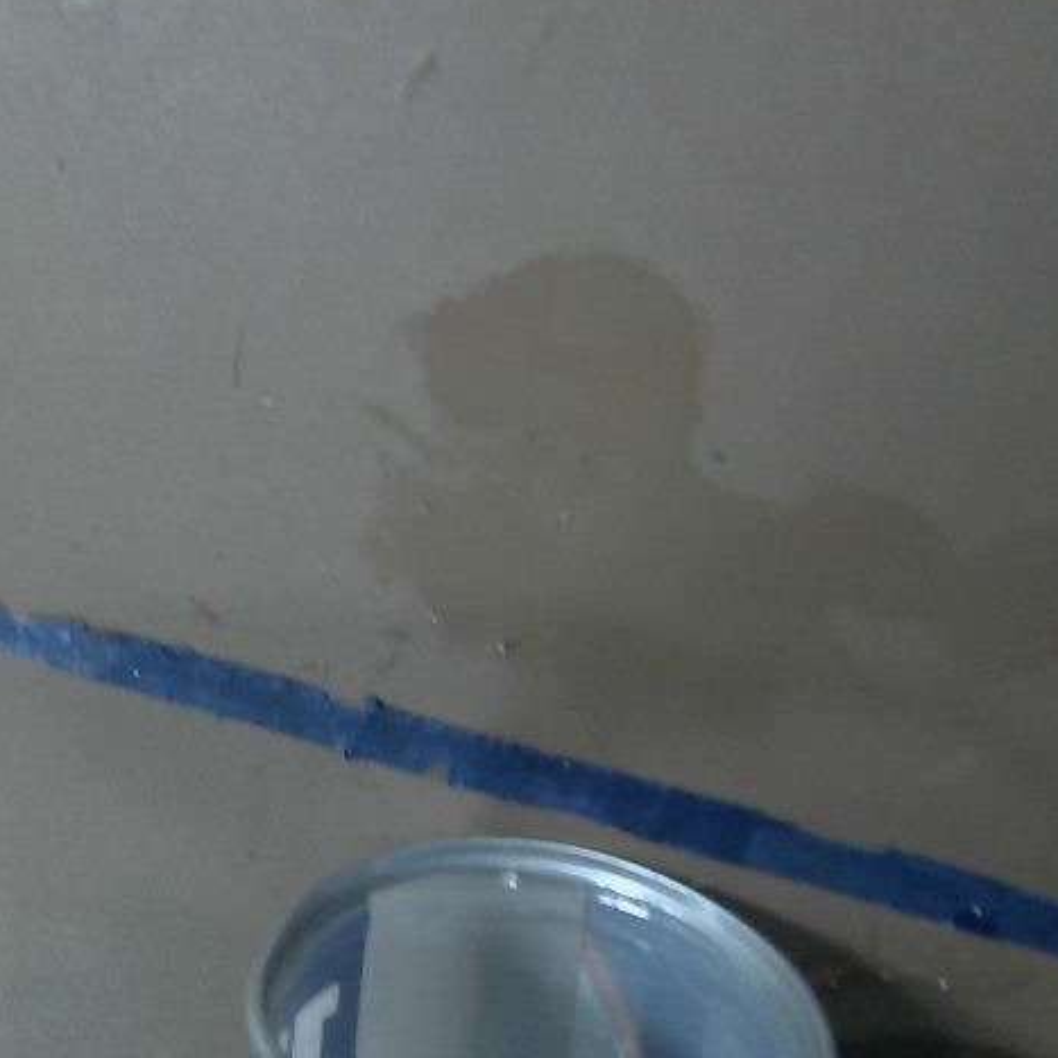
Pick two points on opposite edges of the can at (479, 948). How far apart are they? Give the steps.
Physical span ≈ 8.2 cm
Edges: (268, 948), (771, 948)
Span in the image = 771 - 268 = 503 px
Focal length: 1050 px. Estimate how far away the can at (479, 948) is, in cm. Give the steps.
Depth = focal length * physical span / span in the image = 1050 * 8.2 / 503 = 17.1 cm
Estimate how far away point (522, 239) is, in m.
0.163
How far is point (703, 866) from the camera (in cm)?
17.0
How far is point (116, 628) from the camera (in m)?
0.190
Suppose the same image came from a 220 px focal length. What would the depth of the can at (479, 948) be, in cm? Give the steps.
Depth = focal length * physical span / span in the image = 220 * 8.2 / 503 = 3.6 cm
